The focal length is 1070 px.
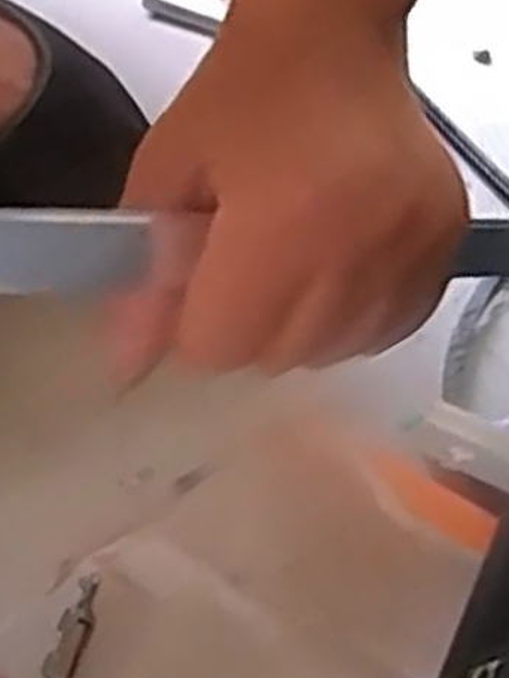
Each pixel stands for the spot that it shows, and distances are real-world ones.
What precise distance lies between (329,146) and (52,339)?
0.801ft

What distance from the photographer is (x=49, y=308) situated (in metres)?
0.487

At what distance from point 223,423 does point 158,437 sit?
0.100 feet

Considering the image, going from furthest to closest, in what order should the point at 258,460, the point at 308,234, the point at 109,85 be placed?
the point at 109,85 > the point at 258,460 > the point at 308,234

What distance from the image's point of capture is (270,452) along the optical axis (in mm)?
473

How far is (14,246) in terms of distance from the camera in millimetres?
490

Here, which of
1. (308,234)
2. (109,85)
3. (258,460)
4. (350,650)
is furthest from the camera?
(109,85)

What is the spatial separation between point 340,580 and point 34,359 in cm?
16.7

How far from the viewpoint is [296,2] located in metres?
0.294

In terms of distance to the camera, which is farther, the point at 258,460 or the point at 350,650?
the point at 258,460

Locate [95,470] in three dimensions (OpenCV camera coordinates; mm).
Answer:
(-70, 58, 463)

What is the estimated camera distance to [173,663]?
0.418 m

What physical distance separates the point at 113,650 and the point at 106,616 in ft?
0.046

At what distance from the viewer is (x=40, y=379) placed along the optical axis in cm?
47.4

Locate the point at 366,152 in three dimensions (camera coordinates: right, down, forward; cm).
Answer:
(2.8, -4.6, 27.5)

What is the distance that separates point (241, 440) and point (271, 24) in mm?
220

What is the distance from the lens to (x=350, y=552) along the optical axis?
447 millimetres

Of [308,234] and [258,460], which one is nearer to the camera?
[308,234]

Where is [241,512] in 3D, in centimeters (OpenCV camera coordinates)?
(-0.6, 7.6, 46.0)

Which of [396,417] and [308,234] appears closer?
[308,234]

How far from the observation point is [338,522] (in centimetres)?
45.4

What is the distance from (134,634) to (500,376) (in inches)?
8.39

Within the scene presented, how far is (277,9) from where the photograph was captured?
0.299 meters
